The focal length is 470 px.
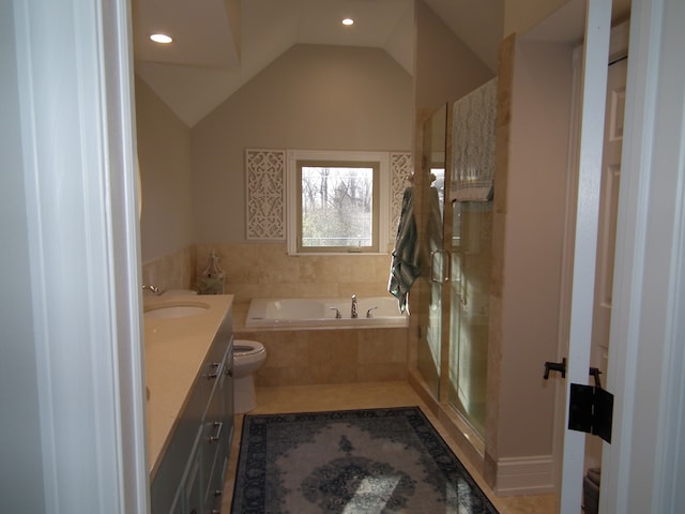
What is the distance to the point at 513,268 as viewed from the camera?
7.10 feet

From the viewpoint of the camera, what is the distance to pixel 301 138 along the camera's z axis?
473cm

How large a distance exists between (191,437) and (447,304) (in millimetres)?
2134

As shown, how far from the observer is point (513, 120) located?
6.91 ft

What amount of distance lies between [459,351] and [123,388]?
2647mm

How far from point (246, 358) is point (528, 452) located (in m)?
1.82

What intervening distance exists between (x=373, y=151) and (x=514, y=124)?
2785 millimetres

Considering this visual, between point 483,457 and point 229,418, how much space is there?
1.37 metres

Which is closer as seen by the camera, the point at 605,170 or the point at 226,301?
the point at 605,170

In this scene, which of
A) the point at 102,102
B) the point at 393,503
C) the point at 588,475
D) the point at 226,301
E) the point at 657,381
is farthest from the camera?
the point at 226,301

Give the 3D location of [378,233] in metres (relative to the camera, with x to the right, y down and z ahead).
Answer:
(0.38, -0.24, 4.91)

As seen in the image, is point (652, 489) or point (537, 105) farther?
point (537, 105)

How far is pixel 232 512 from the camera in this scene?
85.9 inches

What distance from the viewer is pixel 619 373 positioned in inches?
32.8

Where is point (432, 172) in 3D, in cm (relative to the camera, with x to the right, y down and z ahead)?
(66, -61, 339)

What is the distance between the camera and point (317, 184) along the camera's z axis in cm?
484

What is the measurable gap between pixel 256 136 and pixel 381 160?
1.29 metres

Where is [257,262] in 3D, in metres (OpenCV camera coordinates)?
(-0.86, 0.06, 4.76)

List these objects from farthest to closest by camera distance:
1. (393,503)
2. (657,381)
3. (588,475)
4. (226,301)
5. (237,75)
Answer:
1. (237,75)
2. (226,301)
3. (393,503)
4. (588,475)
5. (657,381)

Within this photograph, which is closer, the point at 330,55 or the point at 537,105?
the point at 537,105

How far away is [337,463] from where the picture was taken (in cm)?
262

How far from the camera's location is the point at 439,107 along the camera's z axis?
352cm

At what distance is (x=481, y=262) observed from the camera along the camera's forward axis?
261 cm
